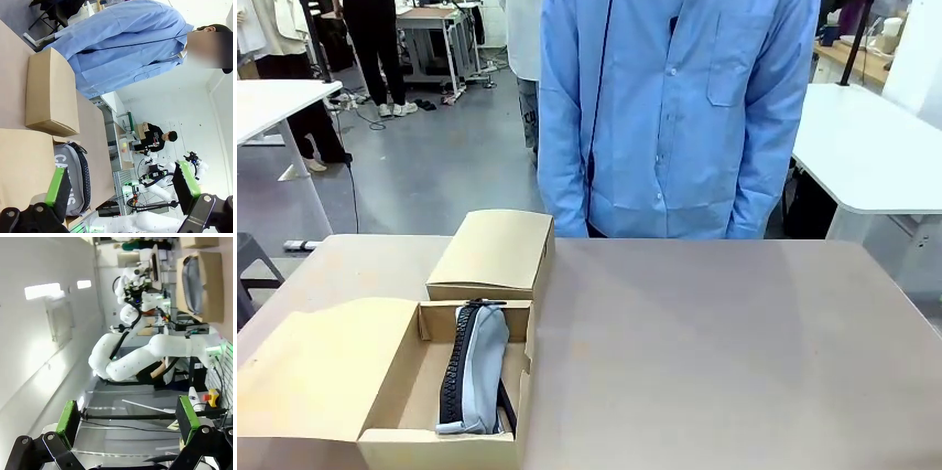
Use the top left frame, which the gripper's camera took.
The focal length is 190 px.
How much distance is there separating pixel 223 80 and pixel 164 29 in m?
2.845

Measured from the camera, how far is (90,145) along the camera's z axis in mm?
944

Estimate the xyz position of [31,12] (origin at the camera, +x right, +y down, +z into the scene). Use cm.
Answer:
(-99.2, -123.5, 181.4)

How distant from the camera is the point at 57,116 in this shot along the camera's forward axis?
0.485 m

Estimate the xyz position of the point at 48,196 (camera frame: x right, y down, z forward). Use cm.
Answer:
(-4.2, 4.9, 10.3)

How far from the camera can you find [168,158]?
10.991ft

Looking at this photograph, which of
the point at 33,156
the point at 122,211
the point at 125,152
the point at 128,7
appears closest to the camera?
the point at 33,156

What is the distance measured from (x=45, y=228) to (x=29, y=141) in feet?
1.022

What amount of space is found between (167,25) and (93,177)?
31.29 inches

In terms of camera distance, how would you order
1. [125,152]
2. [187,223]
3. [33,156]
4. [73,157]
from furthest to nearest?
[125,152] → [73,157] → [33,156] → [187,223]

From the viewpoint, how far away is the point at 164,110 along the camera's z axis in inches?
144.61

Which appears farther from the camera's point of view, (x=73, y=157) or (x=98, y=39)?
(x=98, y=39)

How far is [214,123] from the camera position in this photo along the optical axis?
3454 millimetres

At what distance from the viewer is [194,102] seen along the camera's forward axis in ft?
11.979

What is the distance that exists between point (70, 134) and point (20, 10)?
1775mm

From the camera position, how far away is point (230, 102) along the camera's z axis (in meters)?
2.839

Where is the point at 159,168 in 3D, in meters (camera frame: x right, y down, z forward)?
(0.264, 0.316, 1.095)

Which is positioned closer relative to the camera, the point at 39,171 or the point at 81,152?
the point at 39,171

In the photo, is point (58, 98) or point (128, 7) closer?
point (58, 98)

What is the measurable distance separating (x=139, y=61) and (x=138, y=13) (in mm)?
226

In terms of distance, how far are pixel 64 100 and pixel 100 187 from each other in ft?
1.912

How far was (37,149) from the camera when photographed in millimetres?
372

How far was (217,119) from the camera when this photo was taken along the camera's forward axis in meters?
3.433
